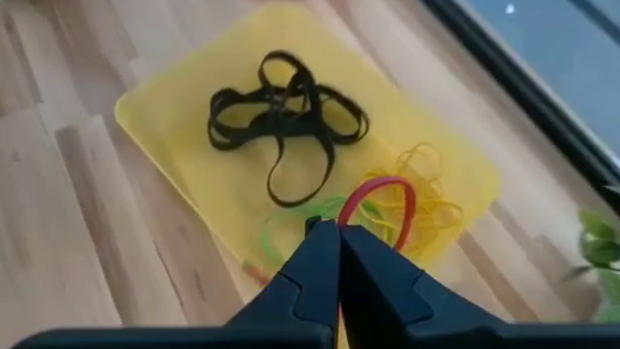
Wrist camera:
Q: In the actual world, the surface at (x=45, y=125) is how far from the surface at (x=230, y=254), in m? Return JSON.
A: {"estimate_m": 0.218}
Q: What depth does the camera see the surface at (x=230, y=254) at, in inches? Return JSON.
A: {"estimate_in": 13.7}
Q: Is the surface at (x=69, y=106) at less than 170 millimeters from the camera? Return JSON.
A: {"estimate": false}
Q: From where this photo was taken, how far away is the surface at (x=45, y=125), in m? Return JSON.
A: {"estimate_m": 0.392}
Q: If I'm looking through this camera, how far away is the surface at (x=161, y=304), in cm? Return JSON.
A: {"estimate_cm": 32.9}
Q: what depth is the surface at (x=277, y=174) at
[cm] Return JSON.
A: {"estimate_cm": 37.9}
